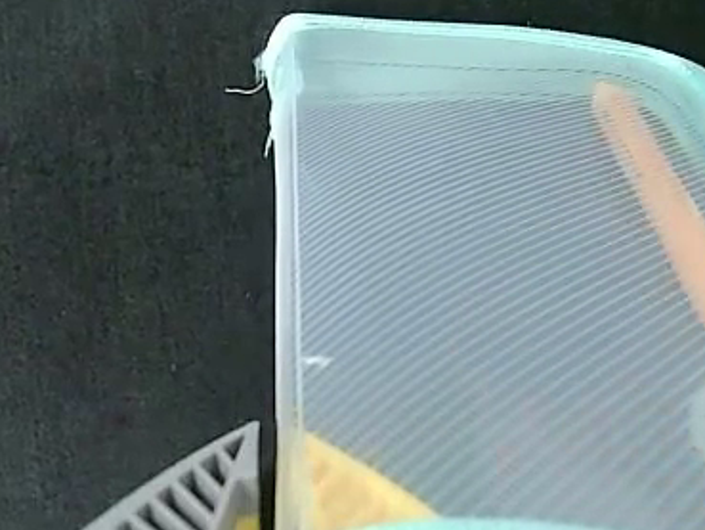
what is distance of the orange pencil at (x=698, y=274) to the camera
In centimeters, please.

about 21.6 cm

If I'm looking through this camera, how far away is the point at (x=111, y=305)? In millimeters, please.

about 279 mm

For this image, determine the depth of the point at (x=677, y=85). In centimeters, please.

about 26.1 cm

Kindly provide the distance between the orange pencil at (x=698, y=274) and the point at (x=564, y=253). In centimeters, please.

about 3.2 cm

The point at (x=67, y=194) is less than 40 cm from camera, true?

yep

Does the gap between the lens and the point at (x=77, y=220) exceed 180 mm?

yep

